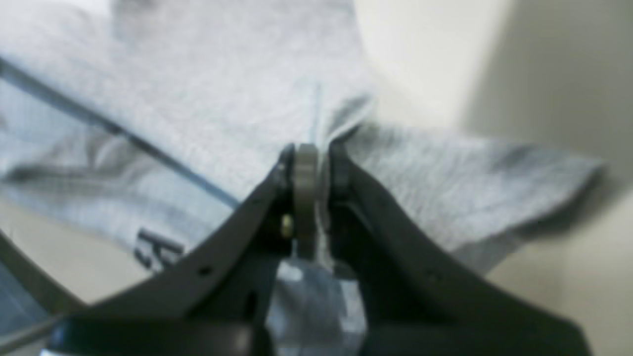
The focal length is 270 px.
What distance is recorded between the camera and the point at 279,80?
0.145m

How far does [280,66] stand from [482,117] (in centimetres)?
10.9

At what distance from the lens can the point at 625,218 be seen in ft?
0.416

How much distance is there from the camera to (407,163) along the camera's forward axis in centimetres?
13.3

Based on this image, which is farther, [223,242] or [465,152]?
[465,152]

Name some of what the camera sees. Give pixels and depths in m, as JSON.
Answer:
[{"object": "T-shirt", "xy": [222, 99], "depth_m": 0.152}]

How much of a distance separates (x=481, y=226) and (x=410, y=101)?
0.231 feet

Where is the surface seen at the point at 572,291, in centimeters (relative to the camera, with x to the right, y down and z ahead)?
(12.9, 5.7, 13.4)

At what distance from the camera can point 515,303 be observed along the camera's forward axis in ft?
0.164

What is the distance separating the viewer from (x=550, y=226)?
0.128 m

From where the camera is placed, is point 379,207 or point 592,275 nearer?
point 379,207

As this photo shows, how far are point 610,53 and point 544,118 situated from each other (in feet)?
0.133

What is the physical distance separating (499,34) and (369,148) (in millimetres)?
87

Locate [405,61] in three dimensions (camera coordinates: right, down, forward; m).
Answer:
(0.048, -0.063, 0.145)

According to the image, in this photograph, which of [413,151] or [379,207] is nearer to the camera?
[379,207]

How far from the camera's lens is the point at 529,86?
13.3 centimetres

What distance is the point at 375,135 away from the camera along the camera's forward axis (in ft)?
0.440

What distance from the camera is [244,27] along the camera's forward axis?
0.488 feet
